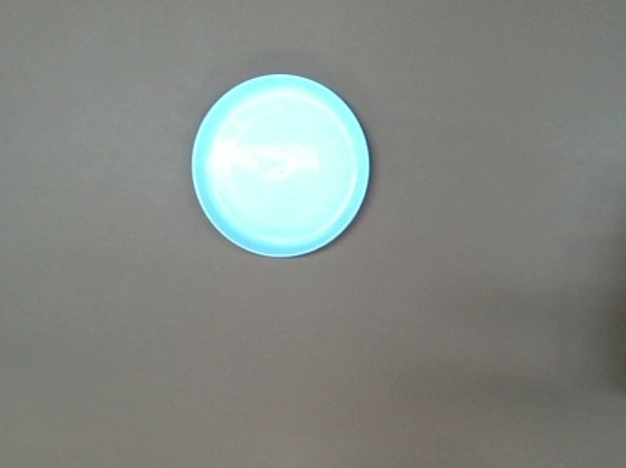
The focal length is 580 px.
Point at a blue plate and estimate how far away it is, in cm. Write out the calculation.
Position in the image: (280, 153)
Edges: (281, 75), (281, 256)
Size in pixels = 256 - 75 = 181 px
True size ≈ 18.4 cm
Distance from the camera = focal length * true size / size in pixels = 580 * 18.4 / 181 = 59.0 cm
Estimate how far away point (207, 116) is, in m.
0.59
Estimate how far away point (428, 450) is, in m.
0.66
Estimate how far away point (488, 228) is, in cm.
60.6
